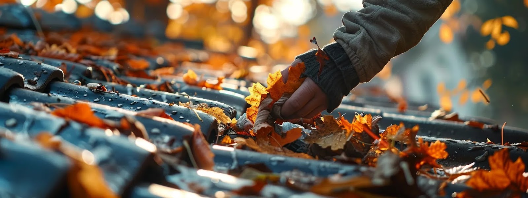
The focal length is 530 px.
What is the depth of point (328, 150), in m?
0.799
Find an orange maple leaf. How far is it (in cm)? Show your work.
Pixel: (81, 115)
Endpoints: (55, 109), (108, 125)
Size in the image = √((108 − 55)² + (125 − 109)²) = 55 px
True size ≈ 7.0 cm
Distance from the camera = focal length × true size / size in the image = 530 × 7.0 / 55 = 67.5 cm
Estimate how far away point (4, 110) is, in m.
0.663
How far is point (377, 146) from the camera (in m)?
0.837
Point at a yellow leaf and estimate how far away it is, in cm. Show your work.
Pixel: (254, 100)
Endpoints: (249, 120), (259, 83)
Size in the image = √((259 − 249)² + (120 − 83)²) = 38 px
True size ≈ 6.8 cm
Distance from the camera = focal length × true size / size in the image = 530 × 6.8 / 38 = 94.8 cm
